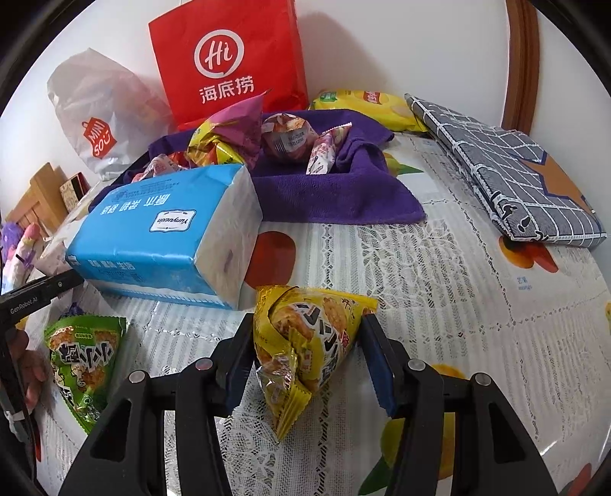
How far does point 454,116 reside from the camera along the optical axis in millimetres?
311

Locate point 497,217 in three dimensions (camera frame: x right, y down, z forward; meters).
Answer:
(0.166, -0.038, 0.158)

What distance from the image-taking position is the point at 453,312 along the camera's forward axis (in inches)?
4.80

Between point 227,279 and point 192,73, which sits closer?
point 227,279

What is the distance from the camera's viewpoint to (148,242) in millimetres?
102

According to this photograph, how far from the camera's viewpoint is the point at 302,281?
0.148m

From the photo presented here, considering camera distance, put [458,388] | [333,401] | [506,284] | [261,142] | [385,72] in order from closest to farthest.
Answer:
1. [458,388]
2. [333,401]
3. [506,284]
4. [261,142]
5. [385,72]

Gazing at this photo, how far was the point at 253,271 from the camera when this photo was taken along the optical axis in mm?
157

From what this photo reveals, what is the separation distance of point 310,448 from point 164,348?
105 millimetres

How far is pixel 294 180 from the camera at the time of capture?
161mm

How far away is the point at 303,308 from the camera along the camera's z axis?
9.0 cm

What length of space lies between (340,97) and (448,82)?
0.828 ft

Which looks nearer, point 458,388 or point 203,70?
point 458,388

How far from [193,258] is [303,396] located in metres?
0.074

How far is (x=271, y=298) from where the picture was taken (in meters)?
0.097

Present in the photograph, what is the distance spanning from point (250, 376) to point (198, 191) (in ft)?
0.351

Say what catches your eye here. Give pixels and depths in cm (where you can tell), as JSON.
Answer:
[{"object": "blue tissue pack", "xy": [168, 233], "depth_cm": 10.3}, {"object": "folded grey checked cloth", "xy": [508, 179]}, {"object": "red paper bag", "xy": [229, 61]}, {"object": "green snack packet", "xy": [84, 359]}, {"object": "yellow snack packet", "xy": [306, 340], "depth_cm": 8.3}]

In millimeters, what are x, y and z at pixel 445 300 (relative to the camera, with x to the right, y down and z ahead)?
(84, 26, 128)
